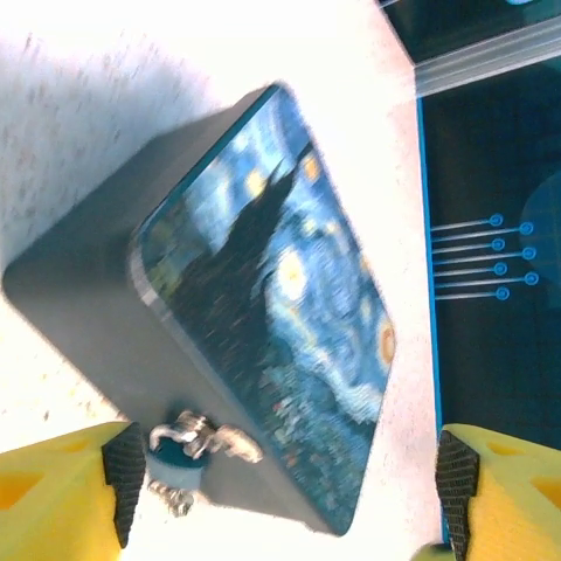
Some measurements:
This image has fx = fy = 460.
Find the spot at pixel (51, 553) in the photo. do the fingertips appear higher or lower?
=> higher
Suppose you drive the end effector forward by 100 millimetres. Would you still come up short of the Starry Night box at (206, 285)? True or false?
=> false
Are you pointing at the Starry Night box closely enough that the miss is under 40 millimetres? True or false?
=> true
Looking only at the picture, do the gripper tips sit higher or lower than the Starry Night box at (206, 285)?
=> lower
